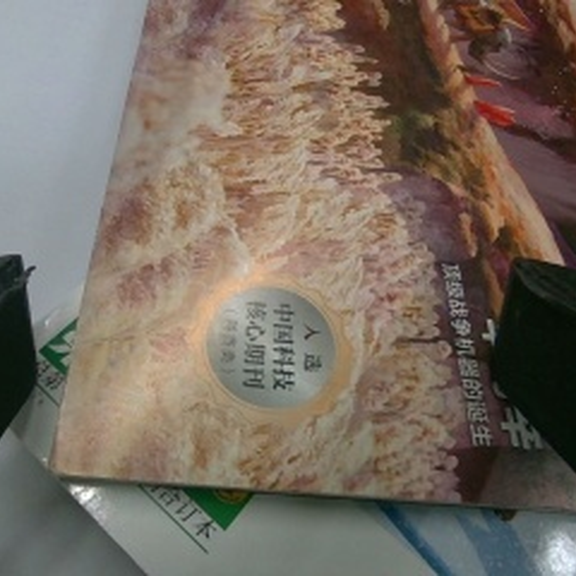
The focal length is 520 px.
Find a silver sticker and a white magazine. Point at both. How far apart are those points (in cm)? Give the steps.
Silver sticker: at (274, 354), depth ≈ 9.8 cm
White magazine: at (195, 510), depth ≈ 8.9 cm
Gap in the image plane ≈ 2.9 cm
Depth gap = 9.8 - 8.9 = 0.9 cm
Distance = √(gap in the image plane² + depth gap²) = √(2.9² + 0.9²) = 3.0 cm
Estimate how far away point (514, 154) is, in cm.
12.9
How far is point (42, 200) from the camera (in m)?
0.138
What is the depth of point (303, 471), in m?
0.088
